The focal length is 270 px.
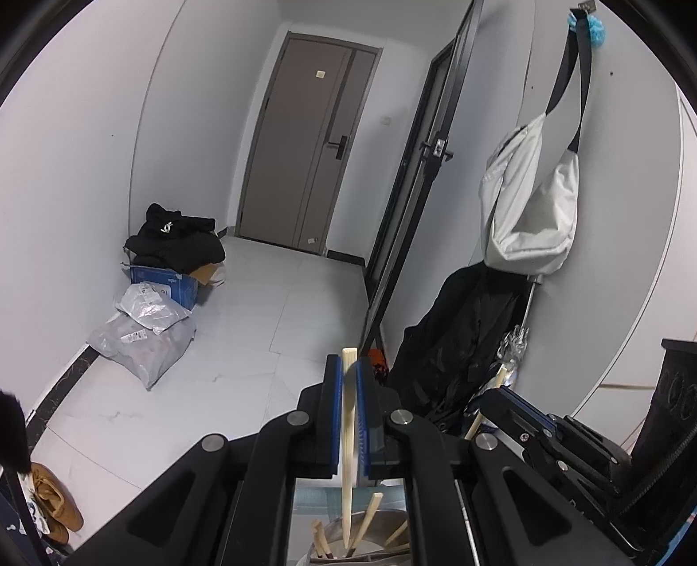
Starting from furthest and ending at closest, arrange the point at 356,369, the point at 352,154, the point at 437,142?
the point at 352,154, the point at 437,142, the point at 356,369

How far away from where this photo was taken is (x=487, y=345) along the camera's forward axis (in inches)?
17.65

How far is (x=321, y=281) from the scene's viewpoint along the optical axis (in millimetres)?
2021

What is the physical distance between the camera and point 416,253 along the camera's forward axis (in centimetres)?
115.7

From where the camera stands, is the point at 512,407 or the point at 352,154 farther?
the point at 352,154

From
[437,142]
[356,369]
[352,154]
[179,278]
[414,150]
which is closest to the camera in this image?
[356,369]

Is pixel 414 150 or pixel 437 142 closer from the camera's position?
pixel 437 142

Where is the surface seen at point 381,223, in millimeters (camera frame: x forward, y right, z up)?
(2226, 276, 497)

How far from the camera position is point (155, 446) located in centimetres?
57.9

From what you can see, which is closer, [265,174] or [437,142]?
[437,142]

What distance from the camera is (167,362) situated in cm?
85.4

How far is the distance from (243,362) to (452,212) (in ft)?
3.335

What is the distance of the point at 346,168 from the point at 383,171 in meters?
0.320

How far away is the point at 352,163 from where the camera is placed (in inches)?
86.26

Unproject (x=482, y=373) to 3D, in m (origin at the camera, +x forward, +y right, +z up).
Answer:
(0.455, 0.254, -0.168)

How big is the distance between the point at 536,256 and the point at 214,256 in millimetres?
1360

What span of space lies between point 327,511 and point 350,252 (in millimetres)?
2331

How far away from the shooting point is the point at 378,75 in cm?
184.6

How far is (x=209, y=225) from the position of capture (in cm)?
138.8

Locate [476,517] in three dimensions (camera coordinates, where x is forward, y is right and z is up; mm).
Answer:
(44, 33, -59)

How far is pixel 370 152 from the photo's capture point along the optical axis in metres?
2.146

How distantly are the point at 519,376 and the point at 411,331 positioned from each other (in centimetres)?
34.7

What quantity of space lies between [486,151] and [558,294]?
54.9cm
